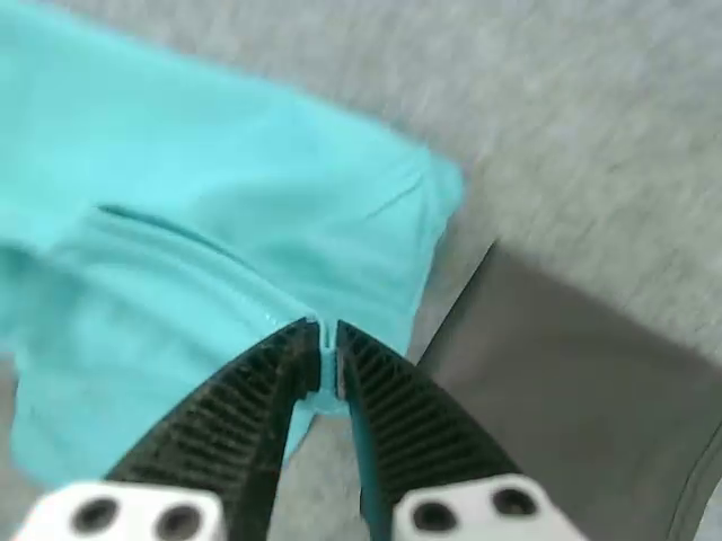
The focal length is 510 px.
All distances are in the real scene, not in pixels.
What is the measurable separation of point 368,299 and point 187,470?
6.29 inches

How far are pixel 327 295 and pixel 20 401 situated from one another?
14.9 centimetres

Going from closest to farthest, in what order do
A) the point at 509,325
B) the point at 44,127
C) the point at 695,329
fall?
1. the point at 44,127
2. the point at 509,325
3. the point at 695,329

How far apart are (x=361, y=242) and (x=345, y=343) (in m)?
0.116

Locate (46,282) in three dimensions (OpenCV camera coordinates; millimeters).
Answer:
(-135, 8, 225)

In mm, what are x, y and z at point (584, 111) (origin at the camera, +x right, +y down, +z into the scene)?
(117, -77, 262)

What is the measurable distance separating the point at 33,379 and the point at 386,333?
0.161m

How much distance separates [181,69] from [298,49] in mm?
54

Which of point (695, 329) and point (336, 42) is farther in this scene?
point (695, 329)

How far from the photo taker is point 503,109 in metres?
0.256

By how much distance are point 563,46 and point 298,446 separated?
0.242 metres

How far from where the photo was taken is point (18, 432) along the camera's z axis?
239 mm

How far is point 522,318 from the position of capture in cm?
25.3

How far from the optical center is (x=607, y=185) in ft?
0.881

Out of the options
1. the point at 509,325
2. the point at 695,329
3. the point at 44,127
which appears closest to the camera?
the point at 44,127

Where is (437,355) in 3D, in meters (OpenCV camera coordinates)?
(0.041, 0.046, 0.253)

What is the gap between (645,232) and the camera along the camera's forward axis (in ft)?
0.901

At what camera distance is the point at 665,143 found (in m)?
0.270

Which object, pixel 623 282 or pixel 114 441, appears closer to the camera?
pixel 114 441

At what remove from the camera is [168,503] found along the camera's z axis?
7.4 cm

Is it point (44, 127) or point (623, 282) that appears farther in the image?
point (623, 282)

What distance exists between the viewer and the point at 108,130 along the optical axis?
223mm

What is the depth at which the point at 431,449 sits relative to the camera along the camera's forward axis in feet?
0.293
